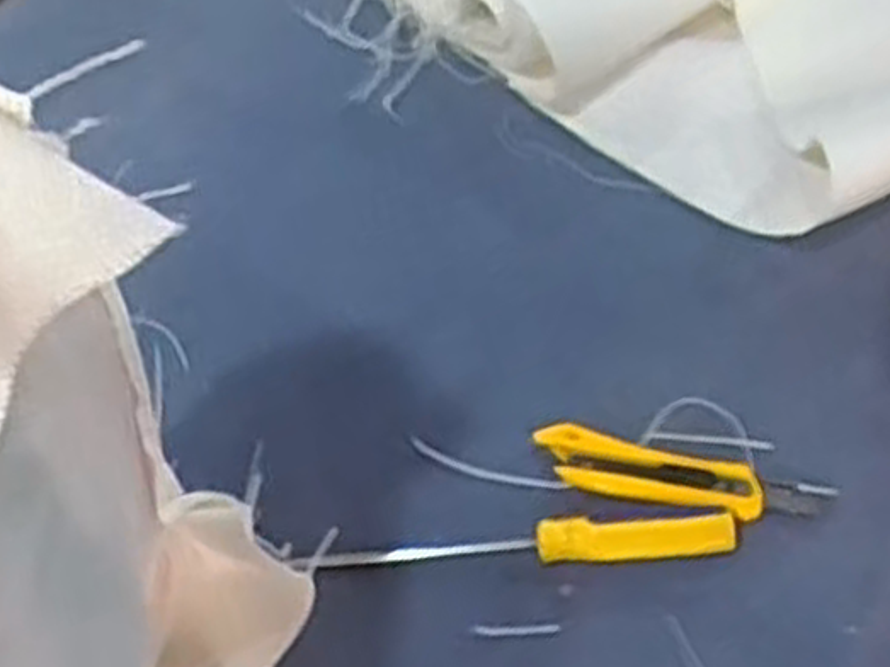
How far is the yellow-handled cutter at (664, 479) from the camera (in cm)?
76.7
